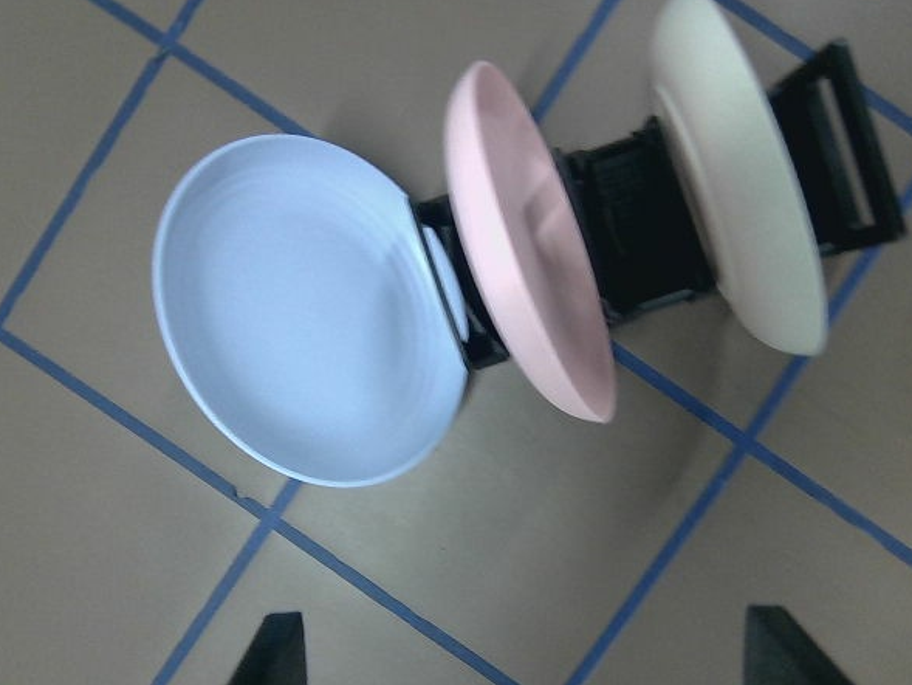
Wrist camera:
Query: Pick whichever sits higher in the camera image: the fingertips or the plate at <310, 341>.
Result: the plate at <310, 341>
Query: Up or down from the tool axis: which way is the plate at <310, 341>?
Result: up
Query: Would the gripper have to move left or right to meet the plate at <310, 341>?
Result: left
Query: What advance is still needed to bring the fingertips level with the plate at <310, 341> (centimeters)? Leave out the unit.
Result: 30.0
